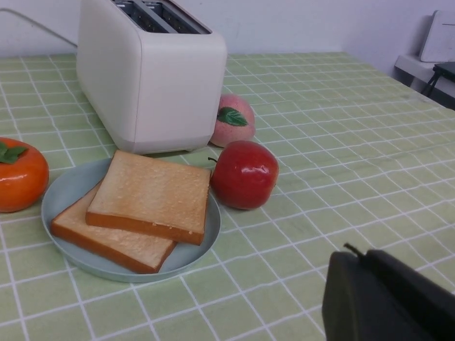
The real-world width of the slice seen at (149, 202) is close to 11.3 cm.
From the viewpoint of this photo, the slice seen at (149, 202) is 45.5 cm away.
Between the bare plate seen at (78, 180) and the slice seen at (149, 202), the distance is 9.6 cm.
